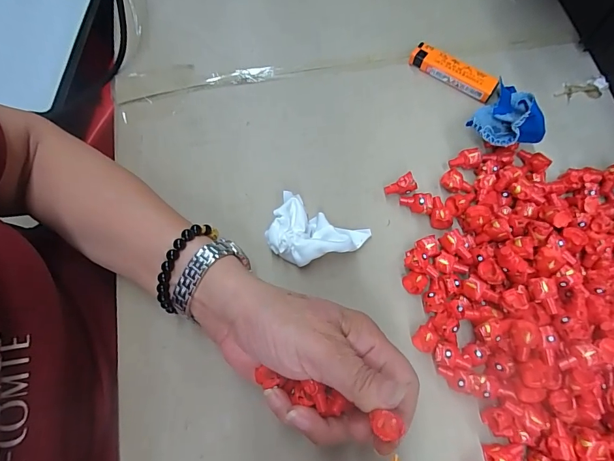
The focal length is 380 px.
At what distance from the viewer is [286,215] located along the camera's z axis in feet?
0.922

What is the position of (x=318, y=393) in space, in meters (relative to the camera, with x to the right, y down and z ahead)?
(0.006, 0.094, 0.219)

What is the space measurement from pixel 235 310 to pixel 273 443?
11.3cm

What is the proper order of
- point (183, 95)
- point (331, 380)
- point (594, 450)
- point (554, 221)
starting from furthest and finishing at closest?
point (183, 95) → point (554, 221) → point (594, 450) → point (331, 380)

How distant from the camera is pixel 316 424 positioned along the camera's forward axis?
0.718 feet

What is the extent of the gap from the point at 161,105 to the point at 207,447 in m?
0.288

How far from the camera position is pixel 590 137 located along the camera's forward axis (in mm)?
342

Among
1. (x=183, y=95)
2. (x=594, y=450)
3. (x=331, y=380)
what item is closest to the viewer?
(x=331, y=380)

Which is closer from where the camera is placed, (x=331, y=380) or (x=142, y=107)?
(x=331, y=380)

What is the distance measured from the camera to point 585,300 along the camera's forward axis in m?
0.258

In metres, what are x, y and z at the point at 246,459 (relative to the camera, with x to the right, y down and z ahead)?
(-0.042, 0.158, 0.262)

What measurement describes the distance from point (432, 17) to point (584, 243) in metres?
0.288

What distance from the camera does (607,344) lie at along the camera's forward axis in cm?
24.7

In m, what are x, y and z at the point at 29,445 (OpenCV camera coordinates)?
(-0.150, 0.116, 0.207)

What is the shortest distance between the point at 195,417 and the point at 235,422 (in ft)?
0.094

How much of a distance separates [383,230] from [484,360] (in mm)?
119

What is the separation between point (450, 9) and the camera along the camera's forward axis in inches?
15.95

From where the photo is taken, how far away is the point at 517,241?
268 millimetres

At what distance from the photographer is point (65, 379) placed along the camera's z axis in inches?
9.58

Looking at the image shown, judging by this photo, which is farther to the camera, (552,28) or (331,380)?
(552,28)

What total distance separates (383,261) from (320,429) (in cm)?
13.3

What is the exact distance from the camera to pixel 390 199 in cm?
31.3
